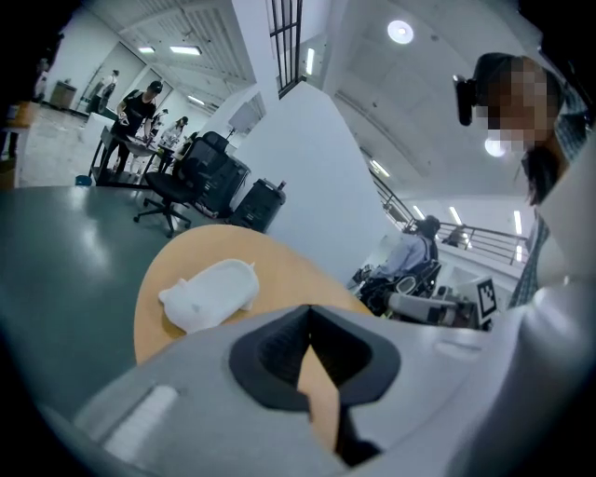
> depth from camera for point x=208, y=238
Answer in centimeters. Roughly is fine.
37 cm
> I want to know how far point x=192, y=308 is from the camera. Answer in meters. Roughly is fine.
0.14 m
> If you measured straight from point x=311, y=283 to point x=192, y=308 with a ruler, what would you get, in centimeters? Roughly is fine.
43 cm
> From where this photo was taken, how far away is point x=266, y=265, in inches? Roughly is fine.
18 in
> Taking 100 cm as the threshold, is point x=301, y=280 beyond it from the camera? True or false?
False
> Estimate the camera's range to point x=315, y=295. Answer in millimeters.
459 mm
